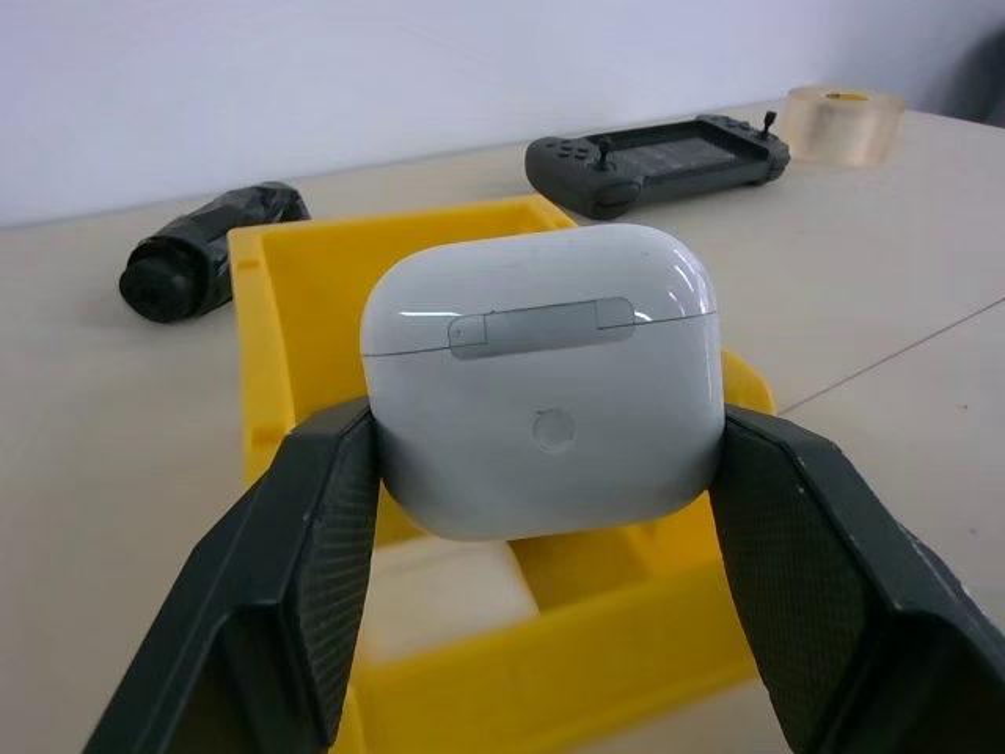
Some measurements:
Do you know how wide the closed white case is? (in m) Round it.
0.05 m.
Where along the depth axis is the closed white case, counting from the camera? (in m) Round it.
0.09 m.
